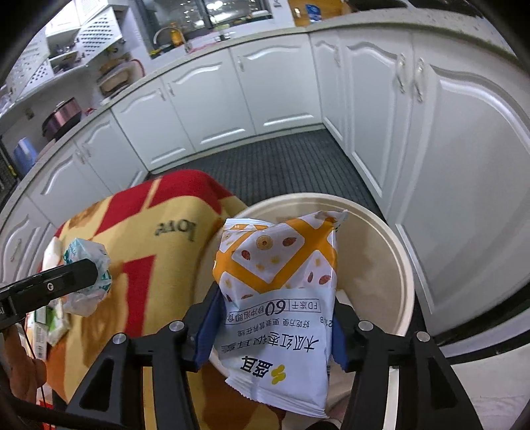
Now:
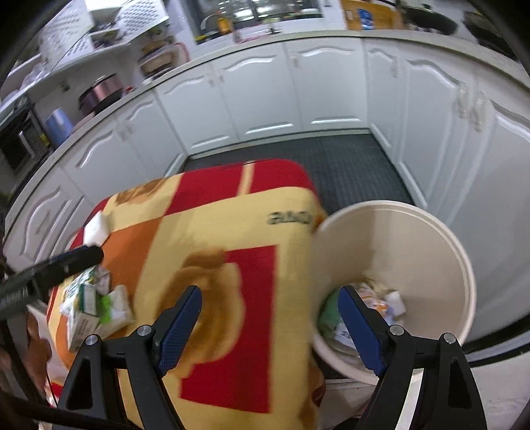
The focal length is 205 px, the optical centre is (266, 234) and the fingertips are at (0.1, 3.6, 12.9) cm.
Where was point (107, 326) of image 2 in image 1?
[54, 333]
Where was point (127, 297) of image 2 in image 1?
[66, 307]
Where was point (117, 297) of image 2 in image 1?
[59, 308]
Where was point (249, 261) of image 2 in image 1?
[135, 271]
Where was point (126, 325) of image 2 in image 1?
[65, 332]
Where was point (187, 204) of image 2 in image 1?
[110, 223]
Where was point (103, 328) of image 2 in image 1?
[52, 335]
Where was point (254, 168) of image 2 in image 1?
[159, 182]
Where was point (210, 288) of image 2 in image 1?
[110, 296]
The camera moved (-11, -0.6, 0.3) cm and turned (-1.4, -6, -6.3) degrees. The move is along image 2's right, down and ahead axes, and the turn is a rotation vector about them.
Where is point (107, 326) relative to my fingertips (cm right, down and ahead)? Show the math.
Same point in image 1: (54, 333)
Lens distortion: too large to triangulate
Depth by eye ≈ 16.7 cm
Right of the camera ≈ -18.7 cm
Down from the camera ≈ 10.7 cm
Offset = (right, down, depth) - fingertips = (-18.7, 10.7, 16.7) - (0.1, 3.6, 12.9) = (-18.8, 7.1, 3.8) cm
Between the fingers? no
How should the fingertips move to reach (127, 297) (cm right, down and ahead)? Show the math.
Same point in image 1: (66, 307)
Lens distortion: too large to triangulate
Depth by eye ≈ 21.2 cm
Right of the camera ≈ -18.0 cm
Down from the camera ≈ 8.1 cm
Offset = (right, down, depth) - fingertips = (-18.0, 8.1, 21.2) - (0.1, 3.6, 12.9) = (-18.1, 4.5, 8.3) cm
Between the fingers? no
